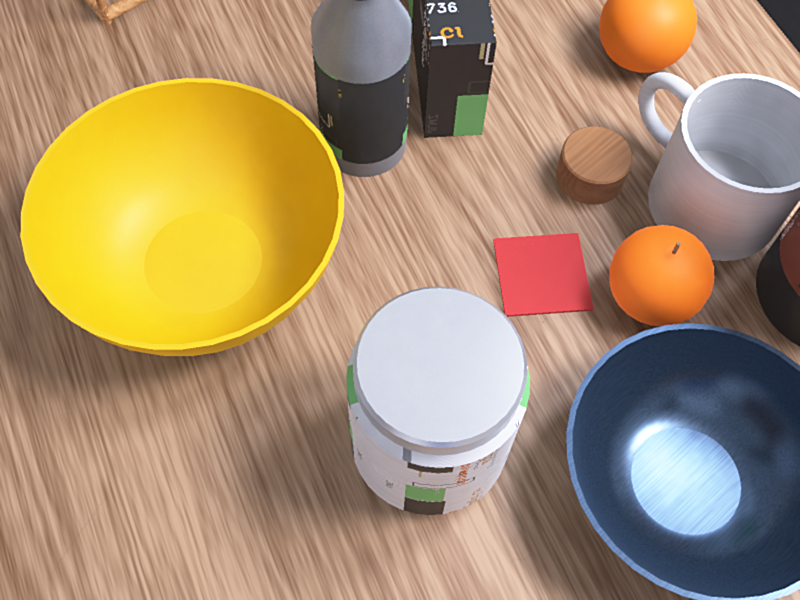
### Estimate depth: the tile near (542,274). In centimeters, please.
The distance from the camera to the tile near (542,274) is 59.1 cm.

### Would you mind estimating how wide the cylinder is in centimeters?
The span of the cylinder from edge to edge is 4.4 cm.

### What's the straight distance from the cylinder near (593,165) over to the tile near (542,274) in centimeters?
Going straight from the cylinder near (593,165) to the tile near (542,274) covers 7.8 cm.

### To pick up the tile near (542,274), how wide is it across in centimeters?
To fit around the tile near (542,274), the fingers should spread 5.5 cm.

